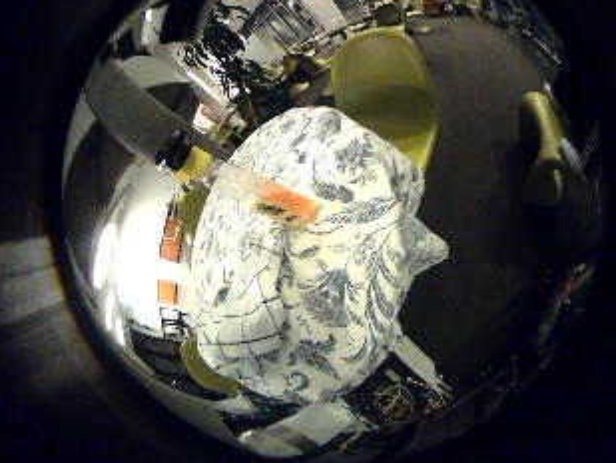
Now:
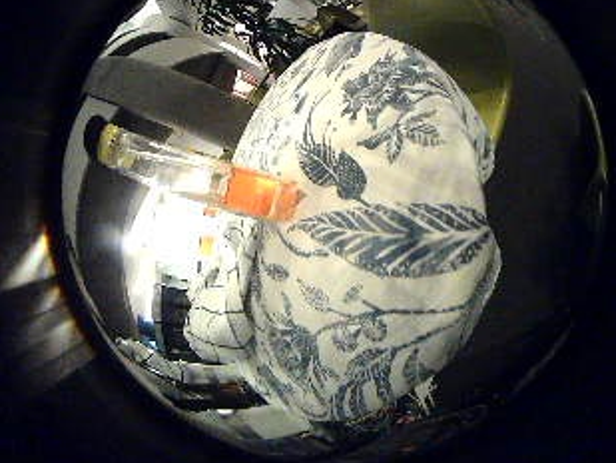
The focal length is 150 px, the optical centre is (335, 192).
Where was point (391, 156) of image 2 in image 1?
[361, 185]
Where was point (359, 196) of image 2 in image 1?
[352, 200]
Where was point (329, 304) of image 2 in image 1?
[349, 245]
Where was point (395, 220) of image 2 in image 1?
[366, 204]
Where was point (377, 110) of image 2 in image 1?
[354, 168]
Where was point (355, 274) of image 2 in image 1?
[357, 227]
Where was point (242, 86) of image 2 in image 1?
[199, 120]
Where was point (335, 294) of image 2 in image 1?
[350, 239]
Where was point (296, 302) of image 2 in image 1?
[328, 258]
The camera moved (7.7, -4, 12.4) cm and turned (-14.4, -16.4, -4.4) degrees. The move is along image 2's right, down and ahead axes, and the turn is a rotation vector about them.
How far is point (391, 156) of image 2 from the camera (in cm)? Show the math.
Match in image 1: (361, 185)
Lens distortion: small
Corrected for the turn = (361, 185) rotated by (14.4, 16.4, 4.4) degrees = (414, 147)
Disparity in x = 414 - 391 = 23 px
Pixels from centre = 414 - 335 = 79 px
Depth = (focal length * move right - pixels from centre * move ahead) / disparity = (150 * 7.7 - 79 * 12.4) / 23 = (1155 - 979.6) / 23 = 175.4 / 23 = 7.6 cm
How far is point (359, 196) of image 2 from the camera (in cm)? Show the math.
Match in image 1: (352, 200)
Lens distortion: small
Corrected for the turn = (352, 200) rotated by (14.4, 16.4, 4.4) degrees = (400, 164)
Disparity in x = 400 - 359 = 41 px
Pixels from centre = 400 - 335 = 65 px
Depth = (focal length * move right - pixels from centre * move ahead) / disparity = (150 * 7.7 - 65 * 12.4) / 41 = (1155 - 806) / 41 = 349 / 41 = 8.5 cm
